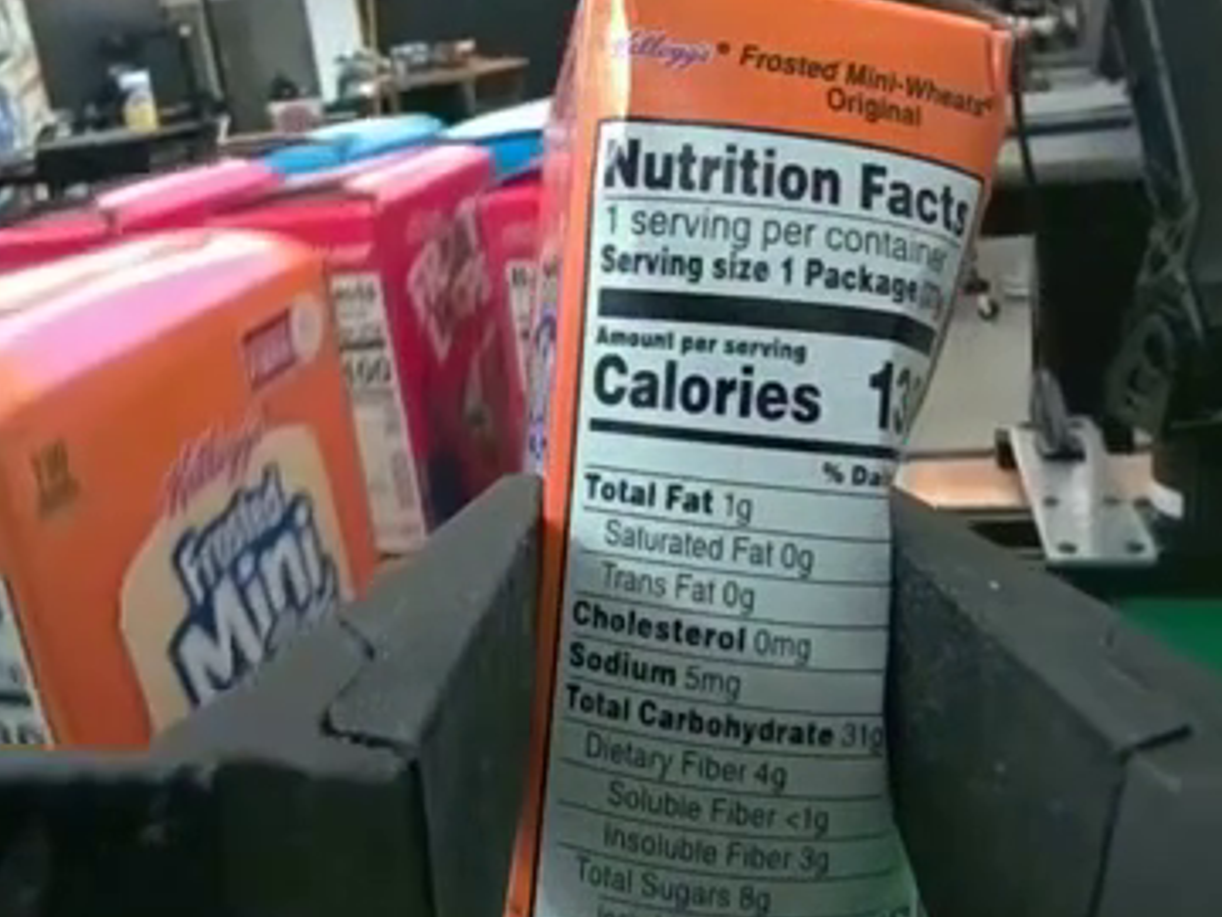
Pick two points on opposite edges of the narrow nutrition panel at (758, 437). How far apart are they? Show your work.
Physical size ≈ 3.0 cm
Opposite edges: (546, 417), (905, 452)
Size in the image = √((905 - 546)² + (452 - 417)²) = 361 px
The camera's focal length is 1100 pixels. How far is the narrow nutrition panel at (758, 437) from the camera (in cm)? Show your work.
Depth = focal length · physical size / size in the image = 1100 · 3.0 / 361 = 9.1 cm
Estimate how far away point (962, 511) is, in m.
0.608
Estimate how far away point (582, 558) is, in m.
0.091
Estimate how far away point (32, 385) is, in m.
0.109
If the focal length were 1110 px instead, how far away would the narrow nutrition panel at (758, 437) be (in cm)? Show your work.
Depth = focal length · physical size / size in the image = 1110 · 3.0 / 361 = 9.2 cm
